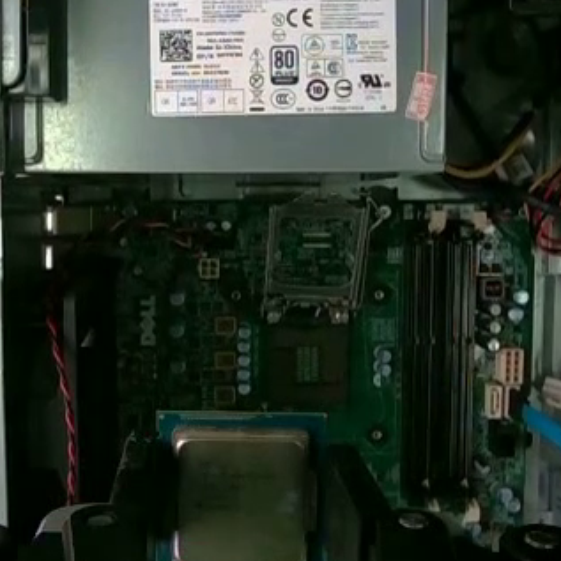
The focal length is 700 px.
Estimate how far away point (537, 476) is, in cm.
38.2
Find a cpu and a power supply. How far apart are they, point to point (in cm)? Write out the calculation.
Cpu: pixel (239, 494), depth ~ 15.6 cm
Power supply: pixel (236, 41), depth ~ 22.1 cm
Offset in the image plane ~ 12.0 cm
Depth offset = 22.1 - 15.6 = 6.5 cm
Distance = sqrt(offset in the image plane**2 + depth offset**2) = sqrt(12.0**2 + 6.5**2) = 13.6 cm
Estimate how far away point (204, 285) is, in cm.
36.6
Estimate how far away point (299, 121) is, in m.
0.222
